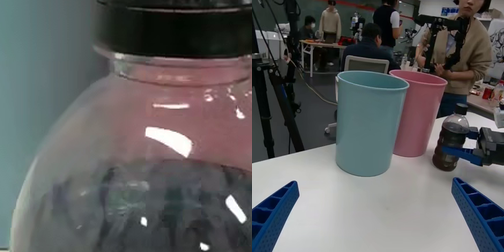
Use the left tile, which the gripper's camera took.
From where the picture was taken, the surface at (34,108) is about 239 millimeters away.
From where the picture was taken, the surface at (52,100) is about 242 millimeters away.
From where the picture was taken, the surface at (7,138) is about 243 millimeters away.
